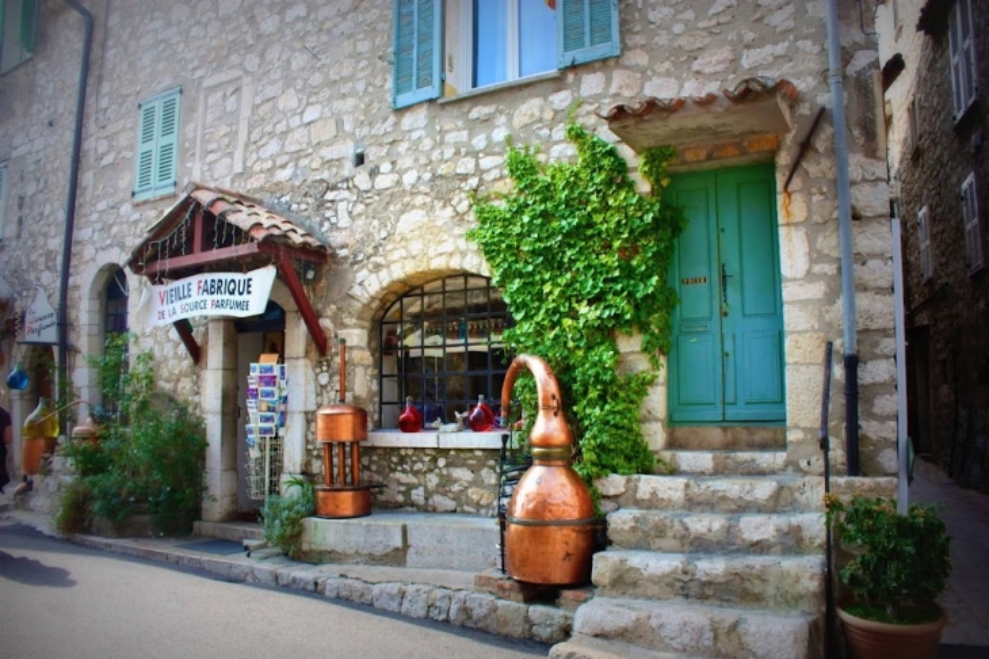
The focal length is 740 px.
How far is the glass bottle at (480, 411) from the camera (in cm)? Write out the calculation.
Opposite edges: (481, 394), (481, 432)
Physical span ~ 33.1 cm
Apparent span = 432 - 394 = 38 px
Distance = focal length * physical span / apparent span = 740 * 33.1 / 38 = 644.6 cm
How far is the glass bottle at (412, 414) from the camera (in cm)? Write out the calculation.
Opposite edges: (410, 396), (410, 432)
Physical span ~ 33.6 cm
Apparent span = 432 - 396 = 36 px
Distance = focal length * physical span / apparent span = 740 * 33.6 / 36 = 690.7 cm
